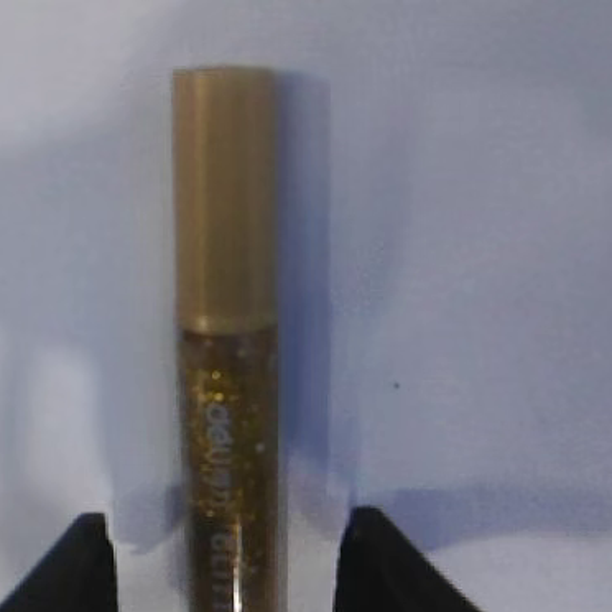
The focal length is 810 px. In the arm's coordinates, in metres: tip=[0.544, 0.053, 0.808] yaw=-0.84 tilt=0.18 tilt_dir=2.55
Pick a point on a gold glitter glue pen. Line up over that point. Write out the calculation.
Gold glitter glue pen: at (222, 106)
Going straight down, the gripper lands at: (220, 532)
Gap right in the image ~ -0.002 m
Gap up in the image ~ 0.061 m
Image right, in the arm's axes = (cos(yaw), sin(yaw)) = (cos(-0.84), sin(-0.84)) = (0.667, -0.745)
Image up, in the arm's axes = (-sin(yaw), cos(yaw)) = (0.745, 0.667)
Move = gap right * image right + gap up * image up = -0.002 * (0.667, -0.745) + 0.061 * (0.745, 0.667) = (0.044, 0.042) m
Goal = tip + move = (0.544, 0.053) + (0.044, 0.042) = (0.588, 0.095) m
Length of the move = sqrt(0.044**2 + 0.042**2) = 0.061 m
Lined up already (within 0.02 m)? 0.061 >= 0.02, so no
